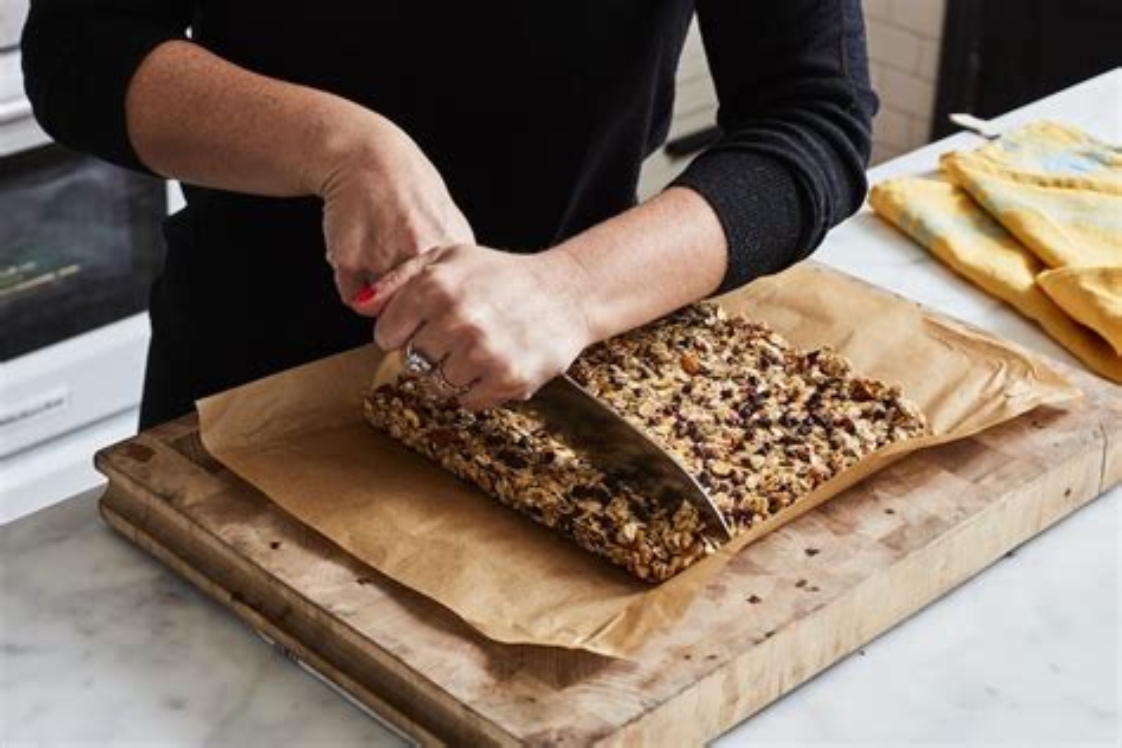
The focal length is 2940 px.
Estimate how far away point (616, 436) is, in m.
1.275
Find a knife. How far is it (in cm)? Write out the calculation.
Pixel: (621, 448)
Opposite edges: (538, 391), (730, 531)
Size in pixels = sqrt((730 - 538)^2 + (531 - 391)^2) = 238 px
Physical size ≈ 10.3 cm
Depth = focal length * physical size / size in pixels = 2940 * 10.3 / 238 = 127.2 cm
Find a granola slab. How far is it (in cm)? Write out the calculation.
Pixel: (692, 415)
Opposite edges: (375, 424), (914, 410)
Size in pixels = sqrt((914 - 375)^2 + (424 - 410)^2) = 539 px
Physical size ≈ 24.3 cm
Depth = focal length * physical size / size in pixels = 2940 * 24.3 / 539 = 132.5 cm
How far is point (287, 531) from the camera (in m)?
1.269
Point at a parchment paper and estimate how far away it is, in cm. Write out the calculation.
Pixel: (540, 564)
Opposite edges: (292, 514), (1059, 379)
Size in pixels = sqrt((1059 - 292)^2 + (514 - 379)^2) = 779 px
Physical size ≈ 34.7 cm
Depth = focal length * physical size / size in pixels = 2940 * 34.7 / 779 = 131.0 cm
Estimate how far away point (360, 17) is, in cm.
139.5
